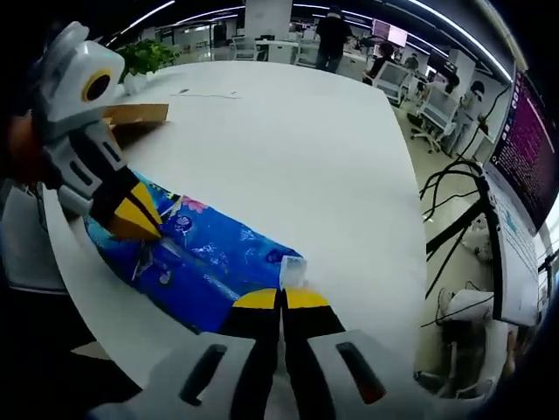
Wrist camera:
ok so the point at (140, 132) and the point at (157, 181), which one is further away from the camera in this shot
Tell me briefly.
The point at (140, 132) sits farther back.
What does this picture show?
It shows robot grippers handling a blue package on a white table in an office.
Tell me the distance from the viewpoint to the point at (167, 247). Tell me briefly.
I'd say 0.128 m.
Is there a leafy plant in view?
Yes, there is.
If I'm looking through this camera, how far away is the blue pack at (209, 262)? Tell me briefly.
The blue pack at (209, 262) sits about 0.122 m away.
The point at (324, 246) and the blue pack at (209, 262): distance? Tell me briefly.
It's about 0.124 m.
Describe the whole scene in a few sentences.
Two robot grippers with yellow-tipped fingers are at a white table, around a shiny blue package. A green plant and a brown cardboard object are at the left, and monitors with dark cables are at the right. Behind the table is an office with desks, chairs and several people under strip lights.
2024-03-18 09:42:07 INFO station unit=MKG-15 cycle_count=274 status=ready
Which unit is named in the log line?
MKG-15
